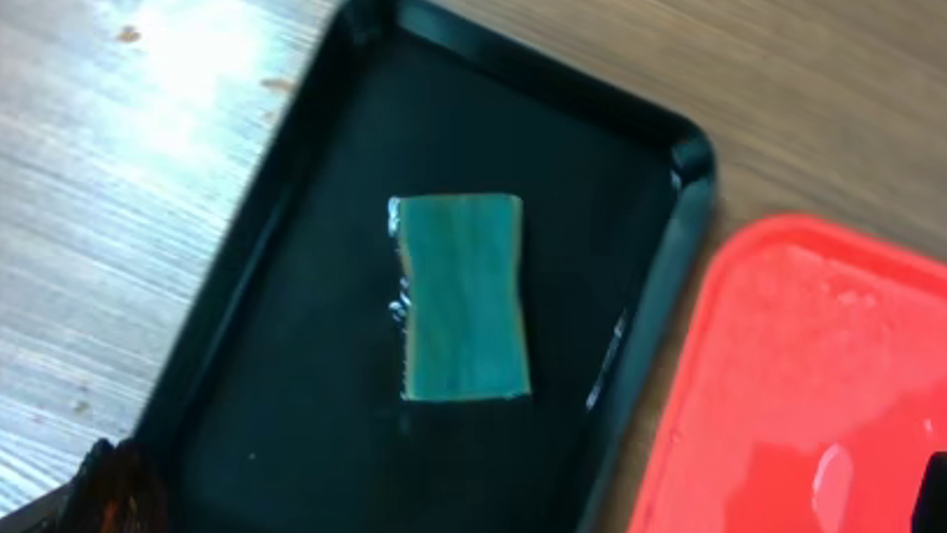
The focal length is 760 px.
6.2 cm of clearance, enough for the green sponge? Yes
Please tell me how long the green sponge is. Maybe 9 cm.
